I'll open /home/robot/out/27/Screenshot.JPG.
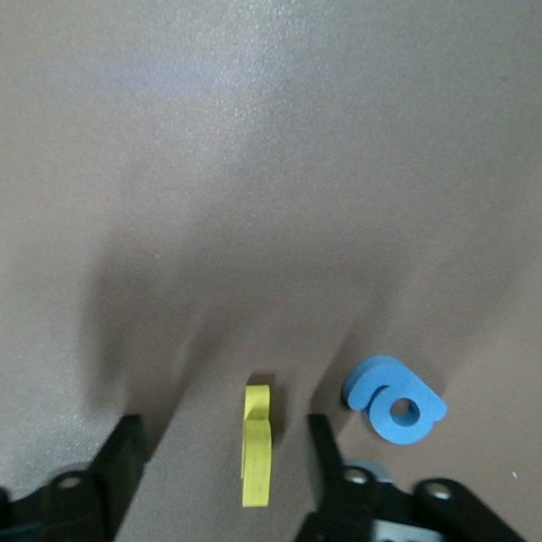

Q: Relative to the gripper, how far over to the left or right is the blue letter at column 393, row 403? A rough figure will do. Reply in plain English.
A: Around 6 cm right.
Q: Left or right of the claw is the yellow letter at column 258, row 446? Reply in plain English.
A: right
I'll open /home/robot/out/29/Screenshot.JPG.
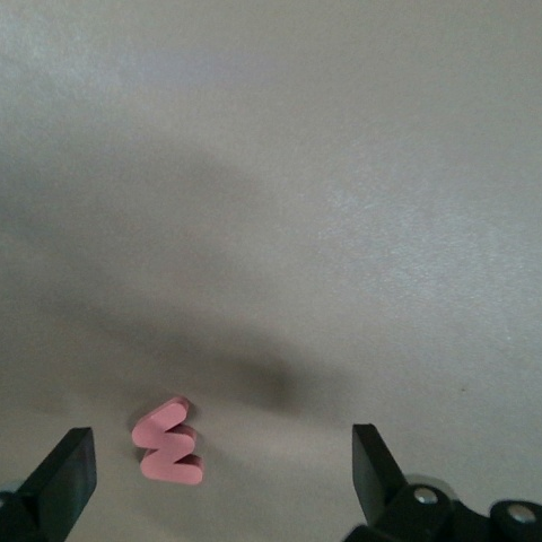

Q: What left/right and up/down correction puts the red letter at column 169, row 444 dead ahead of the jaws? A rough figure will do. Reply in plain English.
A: 2 cm left and 1 cm down in the gripper's frame.
